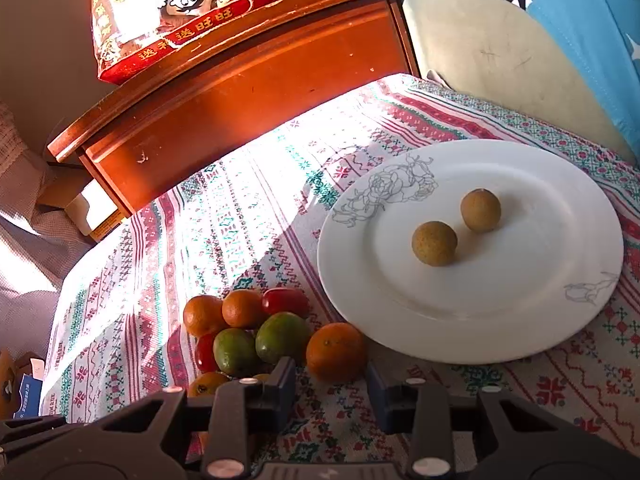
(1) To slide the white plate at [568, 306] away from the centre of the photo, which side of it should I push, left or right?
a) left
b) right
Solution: a
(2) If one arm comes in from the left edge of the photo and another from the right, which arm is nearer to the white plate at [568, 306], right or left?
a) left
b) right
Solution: b
